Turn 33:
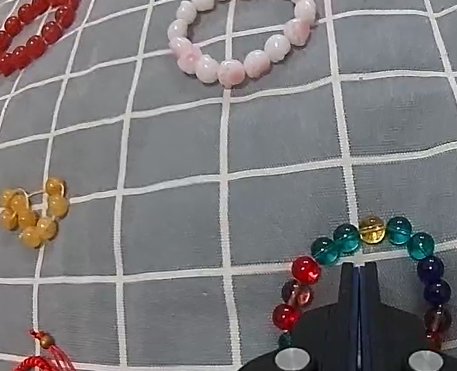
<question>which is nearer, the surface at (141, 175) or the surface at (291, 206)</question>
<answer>surface at (291, 206)</answer>
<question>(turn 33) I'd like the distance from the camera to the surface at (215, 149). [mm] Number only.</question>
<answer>178</answer>
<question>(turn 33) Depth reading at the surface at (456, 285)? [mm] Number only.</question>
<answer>130</answer>
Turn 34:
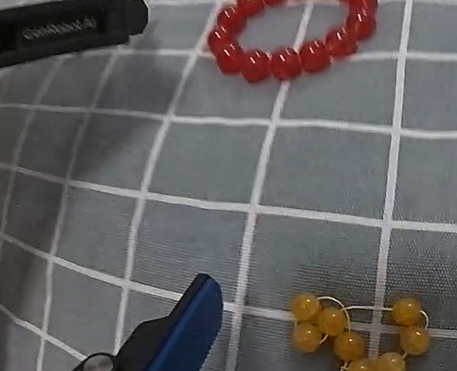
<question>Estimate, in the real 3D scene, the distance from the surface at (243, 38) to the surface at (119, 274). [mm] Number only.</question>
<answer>124</answer>
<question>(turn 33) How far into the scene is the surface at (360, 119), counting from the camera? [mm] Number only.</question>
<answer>161</answer>
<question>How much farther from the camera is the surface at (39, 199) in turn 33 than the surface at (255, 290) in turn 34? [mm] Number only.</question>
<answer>50</answer>
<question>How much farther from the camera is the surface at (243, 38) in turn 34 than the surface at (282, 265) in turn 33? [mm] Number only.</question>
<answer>46</answer>
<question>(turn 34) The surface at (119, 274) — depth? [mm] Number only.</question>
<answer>174</answer>
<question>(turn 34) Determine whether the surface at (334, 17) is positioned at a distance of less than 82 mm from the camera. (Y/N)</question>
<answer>N.</answer>
